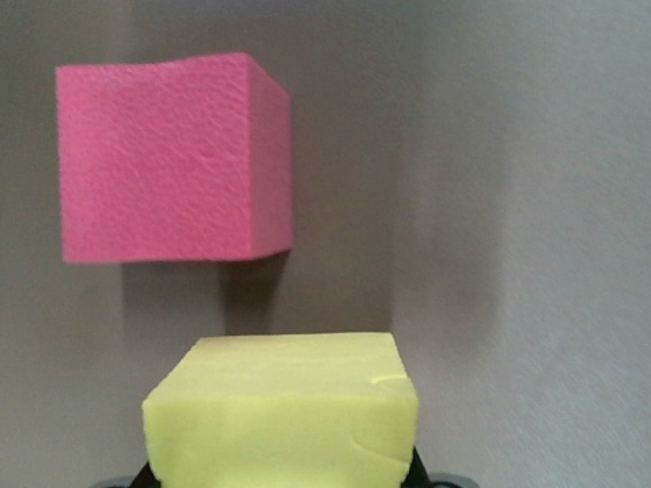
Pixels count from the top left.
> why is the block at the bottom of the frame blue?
It isn't blue, the block at the bottom is yellow.
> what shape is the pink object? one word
Cube
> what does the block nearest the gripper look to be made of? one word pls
Foam
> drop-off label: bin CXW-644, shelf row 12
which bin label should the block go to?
bin CXW-644
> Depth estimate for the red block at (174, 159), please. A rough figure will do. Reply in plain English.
Relative to the camera, the red block at (174, 159) sits at a depth of 6 in.
